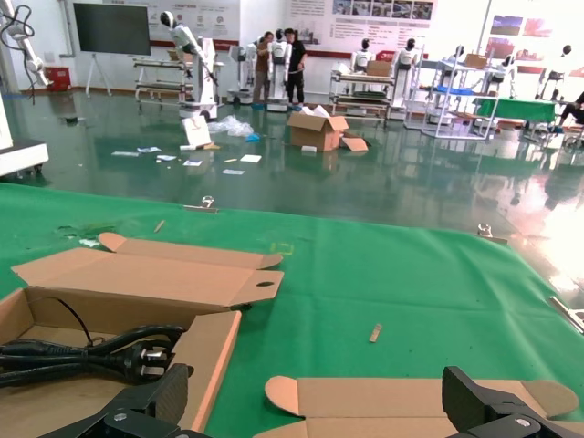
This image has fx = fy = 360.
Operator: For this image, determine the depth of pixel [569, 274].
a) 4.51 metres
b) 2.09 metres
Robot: b) 2.09 metres
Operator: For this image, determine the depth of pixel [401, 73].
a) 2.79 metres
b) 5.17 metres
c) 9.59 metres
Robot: b) 5.17 metres
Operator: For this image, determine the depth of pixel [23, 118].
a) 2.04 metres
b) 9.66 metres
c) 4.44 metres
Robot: c) 4.44 metres
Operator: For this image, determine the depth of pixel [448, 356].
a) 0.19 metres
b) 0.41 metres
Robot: b) 0.41 metres
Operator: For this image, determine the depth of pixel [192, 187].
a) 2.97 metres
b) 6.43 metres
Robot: a) 2.97 metres
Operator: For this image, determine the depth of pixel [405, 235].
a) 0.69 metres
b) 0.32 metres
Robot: a) 0.69 metres
